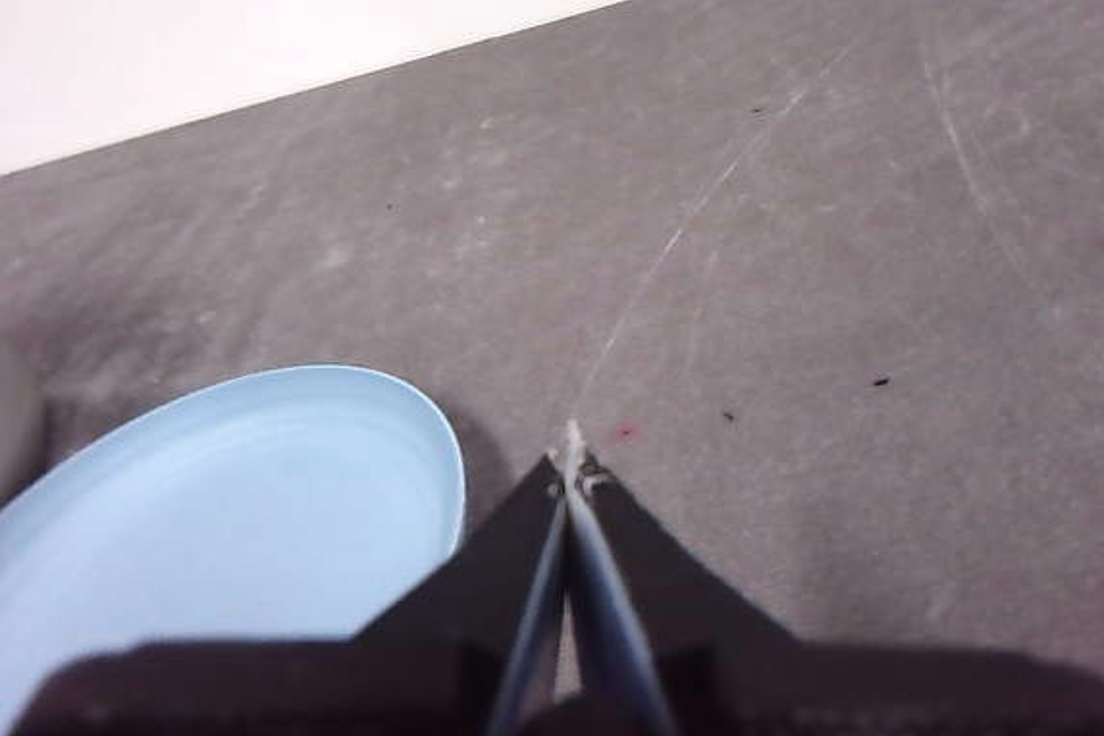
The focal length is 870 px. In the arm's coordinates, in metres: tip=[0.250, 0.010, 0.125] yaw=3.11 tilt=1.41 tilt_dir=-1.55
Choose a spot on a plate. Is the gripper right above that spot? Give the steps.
Plate: pixel (210, 521)
Spot straight below the gripper: below the image
Offset right in the image ≈ -0.165 m
Offset up in the image ≈ 0.136 m
Image right, in the arm's axes = (cos(yaw), sin(yaw)) = (cos(3.11), sin(3.11)) = (-1.000, 0.032)
Image up, in the arm's axes = (-sin(yaw), cos(yaw)) = (-0.032, -1.000)
Move = offset right · image right + offset up · image up = -0.165 · (-1.000, 0.032) + 0.136 · (-0.032, -1.000) = (0.161, -0.141) m
Goal = tip + move = (0.250, 0.010) + (0.161, -0.141) = (0.411, -0.131) m
Length of the move = √(0.161² + (-0.141)²) = 0.214 m
Lined up (within 0.02 m)? 0.214 ≥ 0.02, so no
